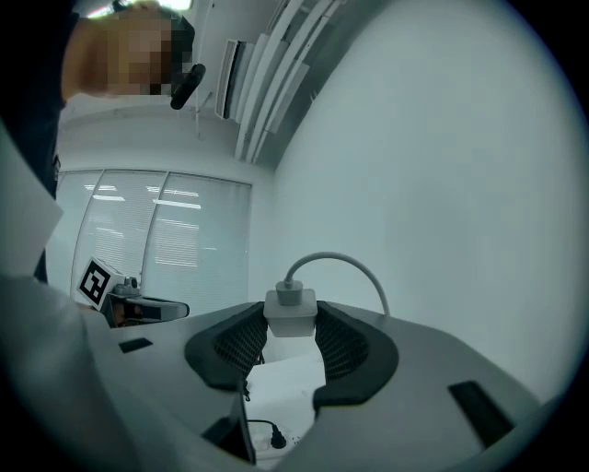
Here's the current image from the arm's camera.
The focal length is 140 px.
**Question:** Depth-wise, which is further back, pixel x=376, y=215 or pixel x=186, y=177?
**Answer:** pixel x=186, y=177

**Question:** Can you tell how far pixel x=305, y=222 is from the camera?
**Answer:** 947 mm

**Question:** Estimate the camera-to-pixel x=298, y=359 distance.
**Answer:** 588 mm

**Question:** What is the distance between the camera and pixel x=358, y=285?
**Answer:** 498 mm

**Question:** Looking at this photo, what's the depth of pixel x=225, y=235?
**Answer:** 1447 mm

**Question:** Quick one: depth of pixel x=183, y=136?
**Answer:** 1535 mm

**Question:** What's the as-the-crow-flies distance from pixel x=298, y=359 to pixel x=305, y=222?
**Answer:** 828 mm

